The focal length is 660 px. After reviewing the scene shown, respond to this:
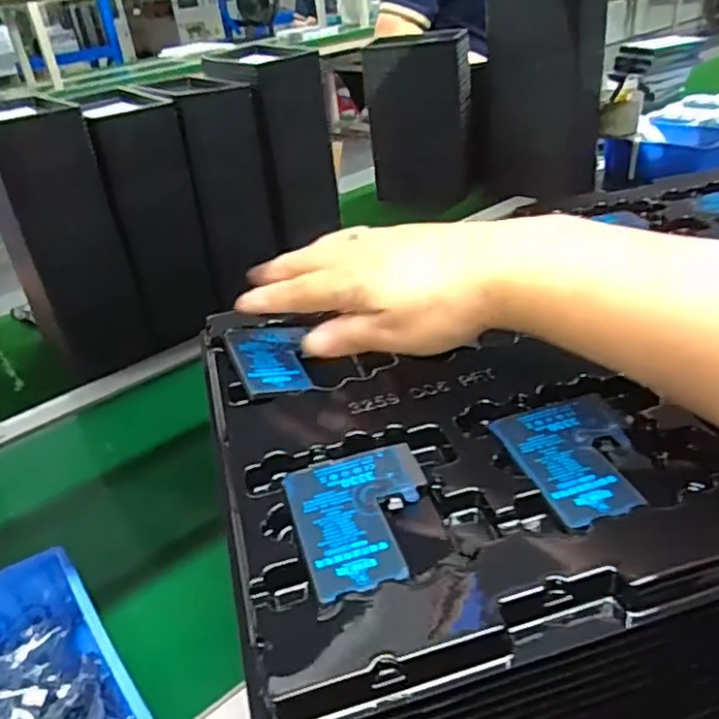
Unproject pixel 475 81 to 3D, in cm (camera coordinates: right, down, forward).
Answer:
(20.7, -49.6, 117.9)

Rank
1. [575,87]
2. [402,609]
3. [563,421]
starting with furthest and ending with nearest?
[575,87], [563,421], [402,609]

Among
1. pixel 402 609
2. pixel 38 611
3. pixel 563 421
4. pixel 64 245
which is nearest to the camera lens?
pixel 402 609

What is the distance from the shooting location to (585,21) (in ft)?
3.27

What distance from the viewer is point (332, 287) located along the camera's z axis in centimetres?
32.3

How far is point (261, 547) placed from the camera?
10.10 inches

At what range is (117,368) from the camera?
78.0 cm

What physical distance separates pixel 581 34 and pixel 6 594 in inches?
40.68

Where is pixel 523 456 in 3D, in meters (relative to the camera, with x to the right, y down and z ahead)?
(0.073, 0.043, 0.294)

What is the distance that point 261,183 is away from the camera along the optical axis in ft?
2.78

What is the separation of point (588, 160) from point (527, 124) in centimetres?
12.4

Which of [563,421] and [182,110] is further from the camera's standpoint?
[182,110]

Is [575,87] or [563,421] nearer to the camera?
[563,421]

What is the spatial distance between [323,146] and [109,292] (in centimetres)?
34.4

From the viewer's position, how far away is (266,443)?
38.7 cm

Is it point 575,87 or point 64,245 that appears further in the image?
point 575,87

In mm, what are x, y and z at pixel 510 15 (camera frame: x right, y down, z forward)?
(238, -545, 1044)

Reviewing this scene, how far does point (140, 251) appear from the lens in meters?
0.76

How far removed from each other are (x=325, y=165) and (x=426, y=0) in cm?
77.5

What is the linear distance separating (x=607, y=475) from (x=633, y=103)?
1.01 m

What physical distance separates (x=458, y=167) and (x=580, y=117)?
8.60 inches

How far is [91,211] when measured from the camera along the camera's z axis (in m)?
0.71

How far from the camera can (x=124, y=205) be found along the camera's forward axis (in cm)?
73.3
